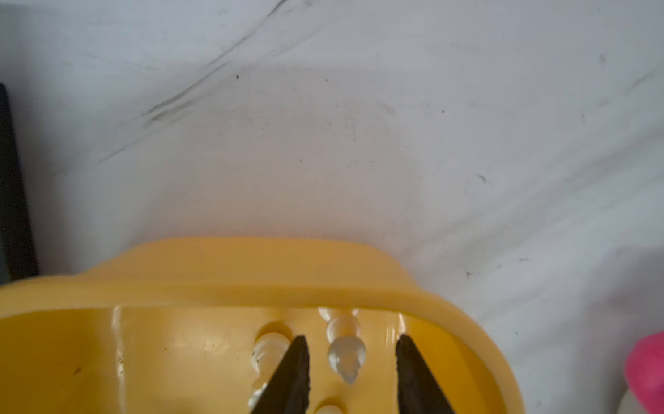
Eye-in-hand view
Input: How much distance separates the camera from the spot at pixel column 409, row 92? Report lengths in cm. Format: JSON
Output: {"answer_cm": 12.4}
Input: For this image, is the camera closer to the spot at pixel column 162, row 353 or not, when compared with the spot at pixel column 364, row 13? Format: JSON
Output: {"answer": false}
Input: How far does the spot at pixel column 531, row 134 lie from the point of view of this shot? Report lengths in cm. Format: JSON
Output: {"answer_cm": 13.0}
Input: What distance is the spot at pixel column 523, row 347 from the camera at? Report lengths in cm. Format: JSON
Output: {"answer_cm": 15.7}
Input: Please report the distance between the lens and the spot at pixel column 257, row 366. Report lengths in cm. Format: JSON
Output: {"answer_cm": 13.7}
Input: Could you tell me how far apart the spot at pixel column 523, row 347 and the spot at pixel column 162, row 353 really are? Report lengths in cm. Format: JSON
Output: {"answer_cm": 17.6}
